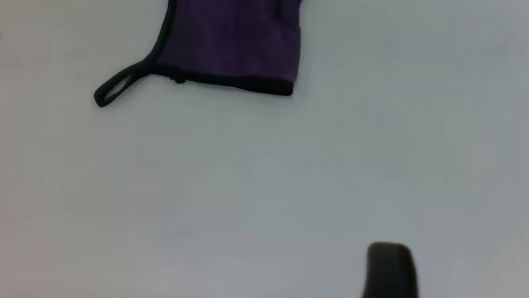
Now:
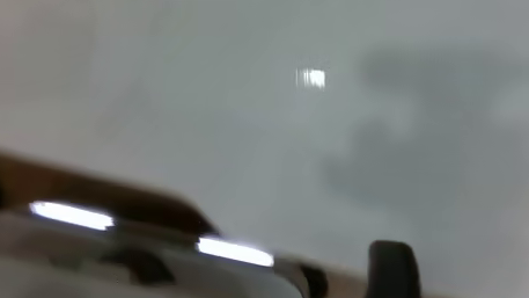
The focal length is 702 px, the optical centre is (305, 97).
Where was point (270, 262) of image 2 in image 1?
out of view
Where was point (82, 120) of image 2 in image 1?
out of view
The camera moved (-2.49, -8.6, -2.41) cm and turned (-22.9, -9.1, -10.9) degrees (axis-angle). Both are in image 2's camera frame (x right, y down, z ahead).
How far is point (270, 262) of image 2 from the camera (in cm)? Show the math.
Match in image 1: out of view, so can't triangulate
Depth ≈ 55.4 cm
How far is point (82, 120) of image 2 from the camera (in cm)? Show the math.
Match in image 1: out of view, so can't triangulate
Depth ≈ 53.5 cm
